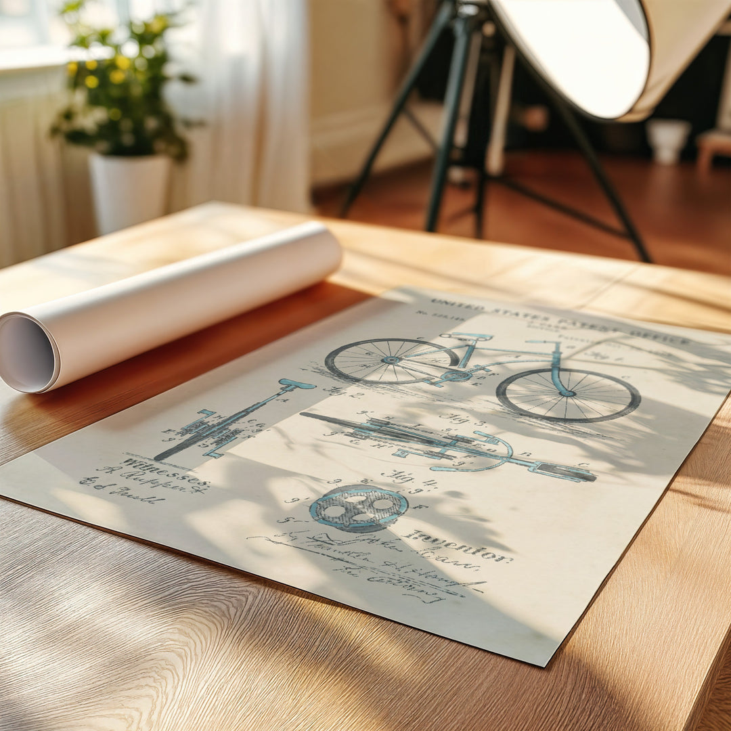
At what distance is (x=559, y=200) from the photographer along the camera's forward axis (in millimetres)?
3598

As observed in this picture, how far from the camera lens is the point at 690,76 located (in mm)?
4121

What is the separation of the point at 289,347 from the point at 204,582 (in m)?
0.39

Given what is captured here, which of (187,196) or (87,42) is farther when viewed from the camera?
(187,196)

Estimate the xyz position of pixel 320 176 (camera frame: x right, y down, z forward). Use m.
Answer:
(-0.18, -0.76, 3.56)

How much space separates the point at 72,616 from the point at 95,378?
357 mm

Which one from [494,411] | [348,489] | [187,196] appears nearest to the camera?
[348,489]

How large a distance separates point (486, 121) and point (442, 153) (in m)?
0.33

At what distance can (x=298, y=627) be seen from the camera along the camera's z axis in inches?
18.8

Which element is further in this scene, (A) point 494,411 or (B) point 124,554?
(A) point 494,411

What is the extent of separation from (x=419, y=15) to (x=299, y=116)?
1.18 meters

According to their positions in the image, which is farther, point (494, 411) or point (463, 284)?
point (463, 284)

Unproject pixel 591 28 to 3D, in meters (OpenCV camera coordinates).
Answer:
(0.19, -0.28, 0.73)

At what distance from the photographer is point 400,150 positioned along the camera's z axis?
13.0ft

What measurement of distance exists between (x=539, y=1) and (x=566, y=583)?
50cm

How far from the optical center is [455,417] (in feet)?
2.33

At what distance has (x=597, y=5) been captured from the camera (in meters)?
0.69

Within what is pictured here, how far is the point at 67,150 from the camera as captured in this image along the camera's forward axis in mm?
2533

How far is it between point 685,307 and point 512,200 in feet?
8.78

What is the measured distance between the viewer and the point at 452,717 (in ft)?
1.37

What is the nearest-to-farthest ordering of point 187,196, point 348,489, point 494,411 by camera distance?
point 348,489, point 494,411, point 187,196

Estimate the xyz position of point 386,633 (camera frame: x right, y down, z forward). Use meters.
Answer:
(0.01, 0.14, 0.47)

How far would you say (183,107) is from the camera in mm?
2809
